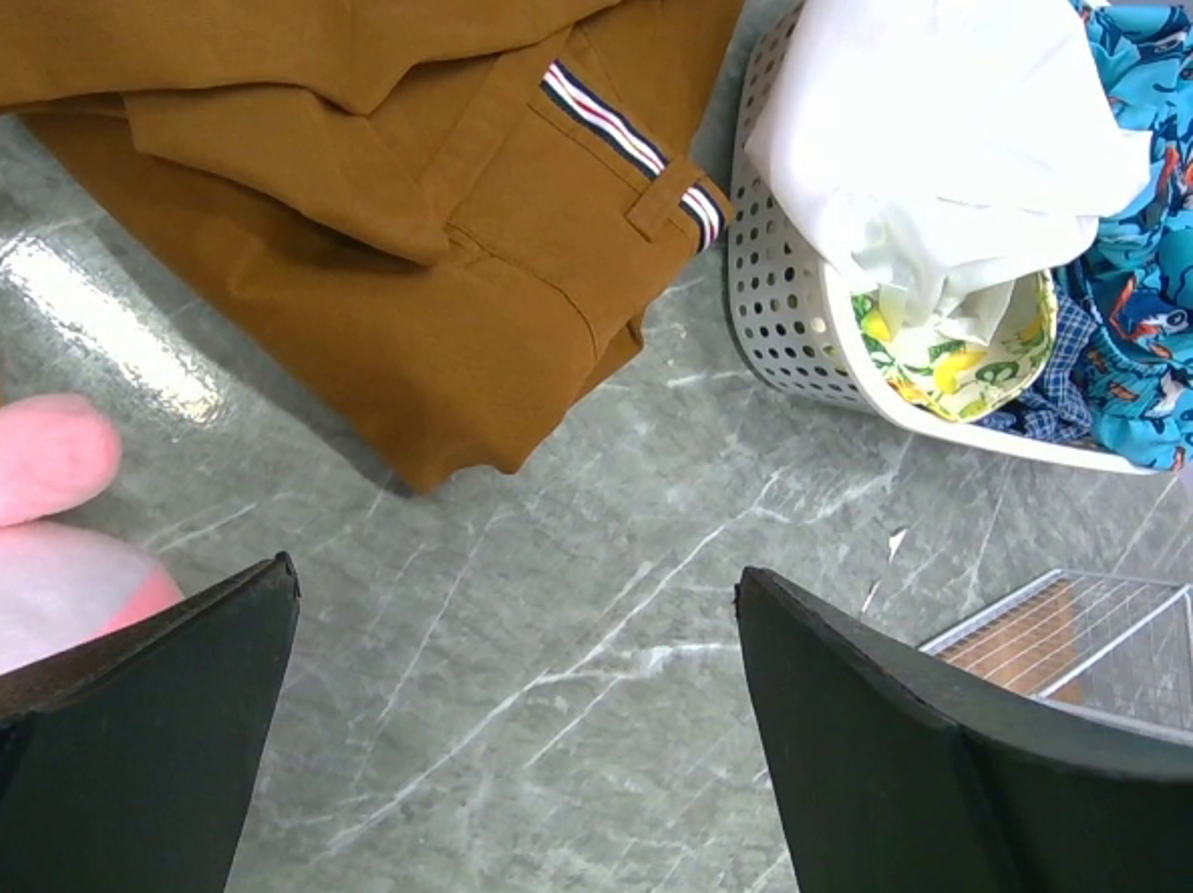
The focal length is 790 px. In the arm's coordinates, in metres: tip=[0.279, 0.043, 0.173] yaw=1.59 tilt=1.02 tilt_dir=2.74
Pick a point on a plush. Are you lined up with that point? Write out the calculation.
Plush: at (11, 588)
Going straight down, the gripper lands at: (290, 538)
Offset right in the image ≈ -0.083 m
Offset up in the image ≈ -0.006 m
Image right, in the arm's axes = (cos(yaw), sin(yaw)) = (cos(1.59), sin(1.59)) = (-0.019, 1.000)
Image up, in the arm's axes = (-sin(yaw), cos(yaw)) = (-1.000, -0.019)
Move = offset right * image right + offset up * image up = -0.083 * (-0.019, 1.000) + (-0.006) * (-1.000, -0.019) = (0.008, -0.083) m
New position = tip + move = (0.279, 0.043) + (0.008, -0.083) = (0.287, -0.040) m
Length of the move = sqrt(0.008^2 + (-0.083)^2) = 0.083 m
Lined up (within 0.02 m)? 0.083 >= 0.02, so no
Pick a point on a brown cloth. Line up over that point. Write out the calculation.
Brown cloth: at (230, 125)
Going straight down, the gripper lands at: (290, 538)
Offset right in the image ≈ -0.039 m
Offset up in the image ≈ 0.106 m
Image right, in the arm's axes = (cos(yaw), sin(yaw)) = (cos(1.59), sin(1.59)) = (-0.019, 1.000)
Image up, in the arm's axes = (-sin(yaw), cos(yaw)) = (-1.000, -0.019)
Move = offset right * image right + offset up * image up = -0.039 * (-0.019, 1.000) + 0.106 * (-1.000, -0.019) = (-0.105, -0.041) m
New position = tip + move = (0.279, 0.043) + (-0.105, -0.041) = (0.174, 0.002) m
Length of the move = sqrt((-0.105)^2 + (-0.041)^2) = 0.113 m
Lined up before moving (within 0.02 m)? 0.113 >= 0.02, so no
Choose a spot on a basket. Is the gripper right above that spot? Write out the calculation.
Basket: at (787, 296)
Going straight down, the gripper lands at: (290, 538)
Offset right in the image ≈ 0.193 m
Offset up in the image ≈ 0.102 m
Image right, in the arm's axes = (cos(yaw), sin(yaw)) = (cos(1.59), sin(1.59)) = (-0.019, 1.000)
Image up, in the arm's axes = (-sin(yaw), cos(yaw)) = (-1.000, -0.019)
Move = offset right * image right + offset up * image up = 0.193 * (-0.019, 1.000) + 0.102 * (-1.000, -0.019) = (-0.106, 0.191) m
New position = tip + move = (0.279, 0.043) + (-0.106, 0.191) = (0.173, 0.234) m
Length of the move = sqrt((-0.106)^2 + 0.191^2) = 0.218 m
Lined up (within 0.02 m)? 0.218 >= 0.02, so no
